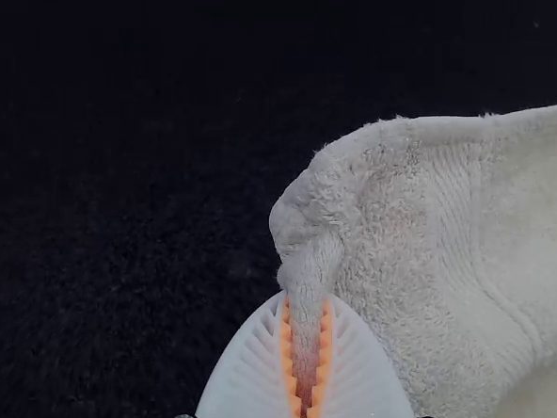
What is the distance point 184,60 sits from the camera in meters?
0.299

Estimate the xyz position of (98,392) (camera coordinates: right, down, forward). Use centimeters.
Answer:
(-7.5, 7.4, 18.8)

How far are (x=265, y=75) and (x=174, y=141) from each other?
73 millimetres

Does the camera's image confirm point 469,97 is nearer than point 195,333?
No

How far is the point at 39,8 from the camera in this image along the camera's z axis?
0.326 metres

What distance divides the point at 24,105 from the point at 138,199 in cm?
10.8

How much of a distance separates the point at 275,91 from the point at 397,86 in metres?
0.077

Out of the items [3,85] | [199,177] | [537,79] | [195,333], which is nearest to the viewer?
[195,333]

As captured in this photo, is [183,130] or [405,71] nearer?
[183,130]

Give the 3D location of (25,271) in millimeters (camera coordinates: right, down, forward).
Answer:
(-119, 28, 212)

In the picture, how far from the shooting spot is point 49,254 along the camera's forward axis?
8.62 inches

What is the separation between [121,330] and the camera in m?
0.204

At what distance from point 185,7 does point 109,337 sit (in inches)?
9.25

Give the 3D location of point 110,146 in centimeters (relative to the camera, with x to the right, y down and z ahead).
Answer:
(-8.9, -3.3, 25.7)

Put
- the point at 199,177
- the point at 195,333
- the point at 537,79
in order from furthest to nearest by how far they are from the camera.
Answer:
the point at 537,79
the point at 199,177
the point at 195,333

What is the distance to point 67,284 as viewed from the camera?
212 mm

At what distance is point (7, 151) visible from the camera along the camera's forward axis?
24.9cm

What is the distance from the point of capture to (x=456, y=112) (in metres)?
0.300

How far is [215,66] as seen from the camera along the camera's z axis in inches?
11.75

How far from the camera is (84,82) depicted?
0.928ft

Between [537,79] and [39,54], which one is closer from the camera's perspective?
[39,54]

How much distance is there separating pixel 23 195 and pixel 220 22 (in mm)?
174
